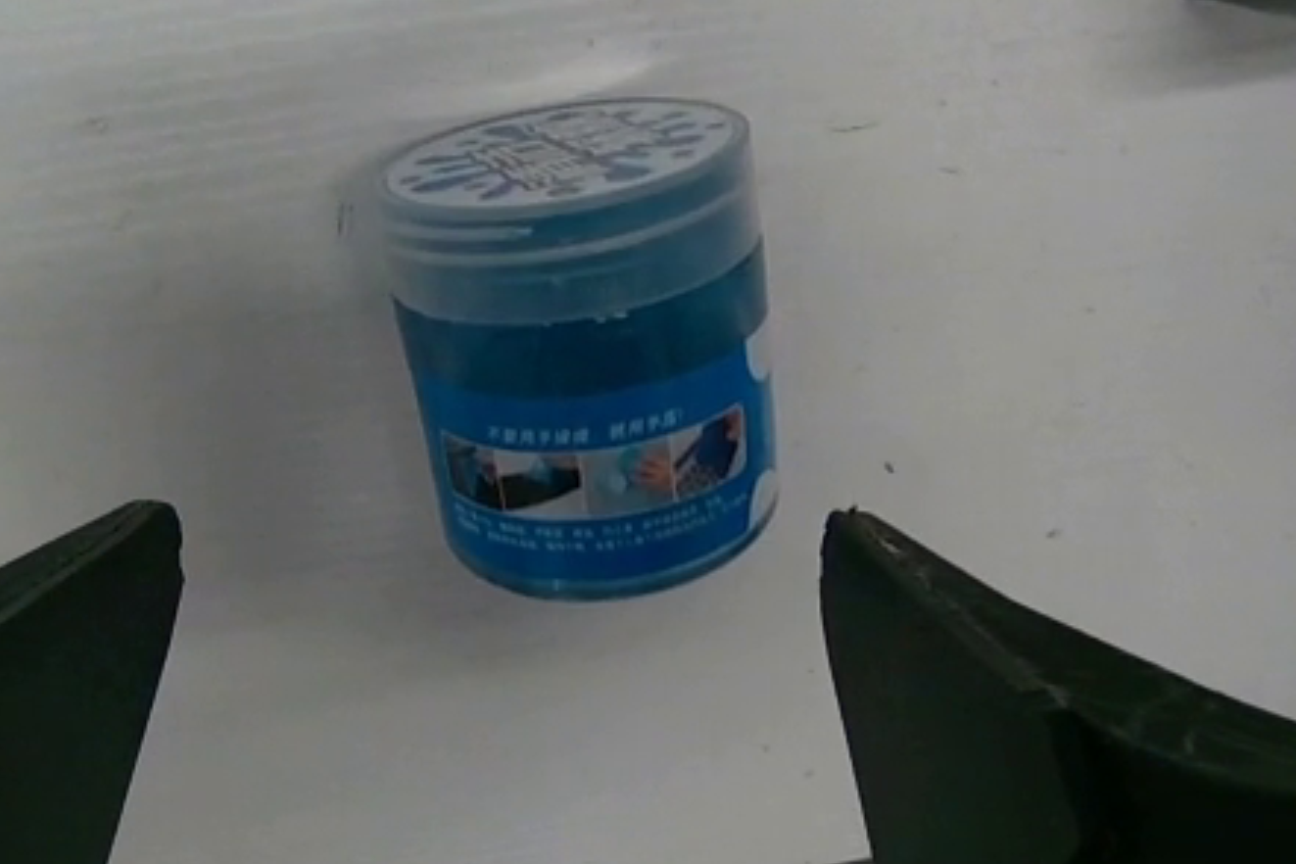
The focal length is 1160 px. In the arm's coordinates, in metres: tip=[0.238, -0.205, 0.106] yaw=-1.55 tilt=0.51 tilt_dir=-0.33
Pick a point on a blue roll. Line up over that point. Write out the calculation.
Blue roll: pixel (580, 348)
Where the gripper would land: (458, 410)
Gap right in the picture ≈ 0.017 m
Gap up in the picture ≈ 0.013 m
Picture right, in the arm's axes = (cos(yaw), sin(yaw)) = (cos(-1.55), sin(-1.55)) = (0.021, -1.000)
Picture up, in the arm's axes = (-sin(yaw), cos(yaw)) = (1.000, 0.021)
Move = gap right * picture right + gap up * picture up = 0.017 * (0.021, -1.000) + 0.013 * (1.000, 0.021) = (0.013, -0.017) m
Goal = tip + move = (0.238, -0.205) + (0.013, -0.017) = (0.251, -0.222) m
Distance to move = sqrt(0.013^2 + (-0.017)^2) = 0.021 m
Lined up before moving (within 0.02 m)? 0.021 >= 0.02, so no
